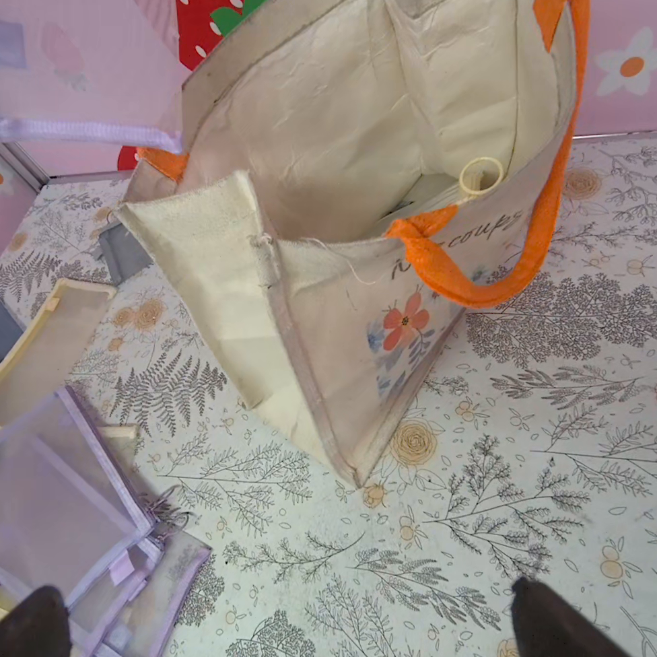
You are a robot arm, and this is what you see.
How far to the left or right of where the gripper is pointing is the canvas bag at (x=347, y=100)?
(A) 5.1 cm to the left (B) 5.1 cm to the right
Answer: B
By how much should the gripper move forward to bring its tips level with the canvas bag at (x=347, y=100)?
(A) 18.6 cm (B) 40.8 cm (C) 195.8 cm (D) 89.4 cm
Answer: B
